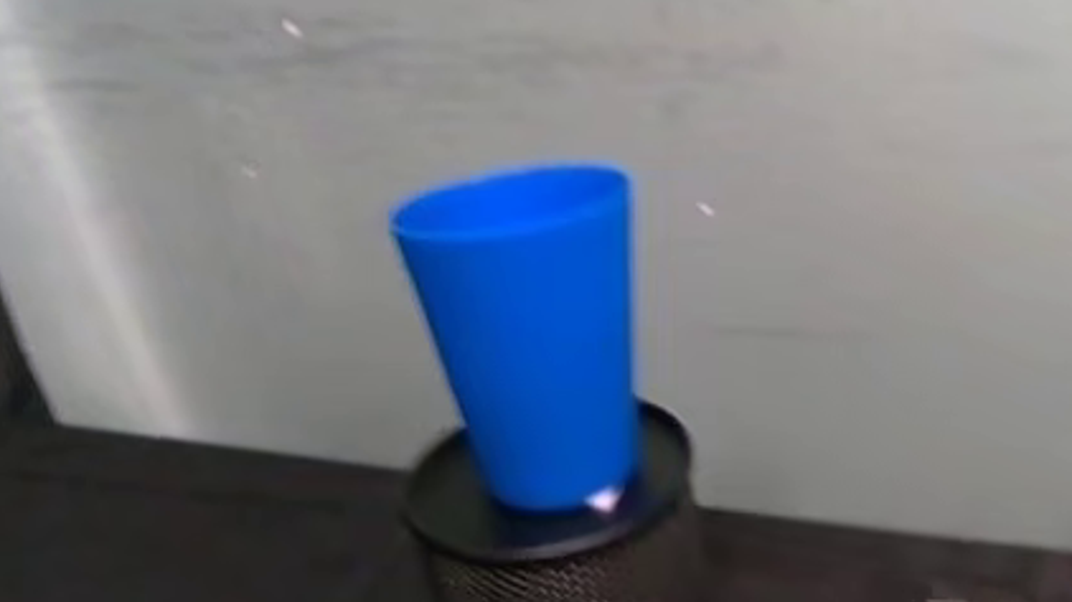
Need the blue cup at x=514, y=255's length. Measure in m. -> 0.095
Would you mind estimating how wide the blue cup at x=514, y=255 is (m)? -> 0.049
distance from camera to the blue cup at x=514, y=255 (m)? -> 0.232
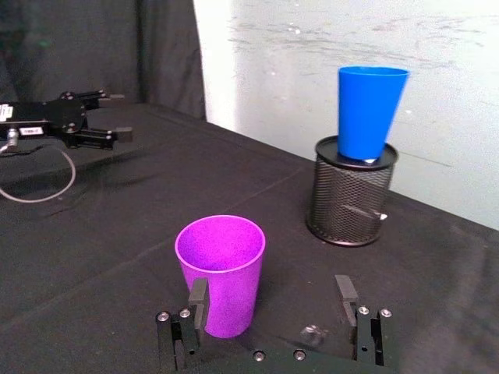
distance from camera to the blue cup at x=371, y=89 (m)? -> 0.264
